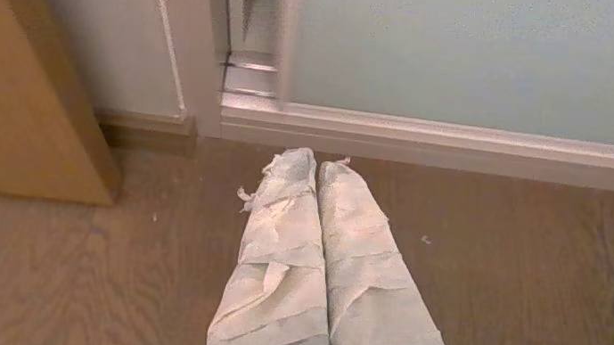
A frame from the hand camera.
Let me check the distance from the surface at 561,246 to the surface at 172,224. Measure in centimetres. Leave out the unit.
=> 51.0
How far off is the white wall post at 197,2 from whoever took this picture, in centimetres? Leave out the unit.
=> 57.0
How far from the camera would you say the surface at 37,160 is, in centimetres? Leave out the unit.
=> 62.2
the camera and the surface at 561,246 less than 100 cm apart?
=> yes
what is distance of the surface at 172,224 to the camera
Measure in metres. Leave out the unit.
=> 0.742
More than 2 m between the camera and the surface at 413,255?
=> no
